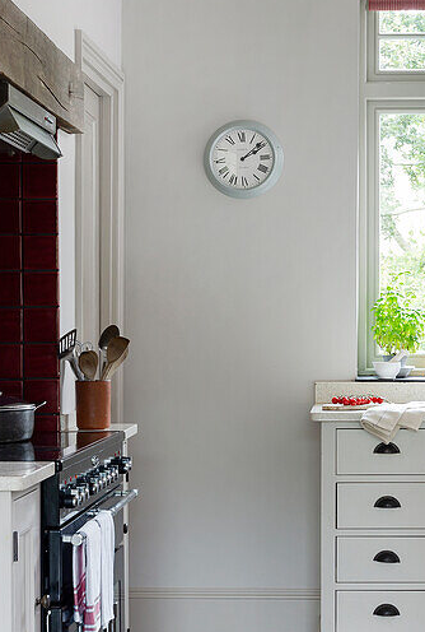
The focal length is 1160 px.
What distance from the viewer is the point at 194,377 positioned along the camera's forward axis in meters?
4.93

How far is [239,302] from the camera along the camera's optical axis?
4917mm

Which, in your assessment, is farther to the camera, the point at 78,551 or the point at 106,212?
the point at 106,212

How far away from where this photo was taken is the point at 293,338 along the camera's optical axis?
16.0 feet

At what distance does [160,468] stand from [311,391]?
713 millimetres

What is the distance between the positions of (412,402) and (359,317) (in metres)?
0.52

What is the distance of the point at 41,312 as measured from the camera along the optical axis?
3.45 metres

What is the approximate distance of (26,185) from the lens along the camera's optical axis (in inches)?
139

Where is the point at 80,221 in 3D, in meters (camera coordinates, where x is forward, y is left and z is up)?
(4.37, 0.48, 0.35)

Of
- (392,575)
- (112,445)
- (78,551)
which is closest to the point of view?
(78,551)

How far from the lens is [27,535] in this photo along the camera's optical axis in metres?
2.71

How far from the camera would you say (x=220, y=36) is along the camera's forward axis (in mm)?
4942

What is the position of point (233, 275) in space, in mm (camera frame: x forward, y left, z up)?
(4921, -90, 167)

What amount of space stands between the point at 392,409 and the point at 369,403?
0.25 m

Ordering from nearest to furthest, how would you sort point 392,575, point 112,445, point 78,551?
point 78,551, point 112,445, point 392,575

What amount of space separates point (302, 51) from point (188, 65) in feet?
1.57

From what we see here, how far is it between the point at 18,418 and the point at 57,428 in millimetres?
350

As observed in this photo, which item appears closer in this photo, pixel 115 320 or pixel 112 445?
pixel 112 445

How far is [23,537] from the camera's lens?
8.78 feet

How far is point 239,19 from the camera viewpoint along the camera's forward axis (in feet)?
16.2

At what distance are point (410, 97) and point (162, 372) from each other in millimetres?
1611

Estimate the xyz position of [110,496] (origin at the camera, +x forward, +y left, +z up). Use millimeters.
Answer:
(3448, 302, -533)

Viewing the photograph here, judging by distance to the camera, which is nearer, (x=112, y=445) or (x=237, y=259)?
(x=112, y=445)
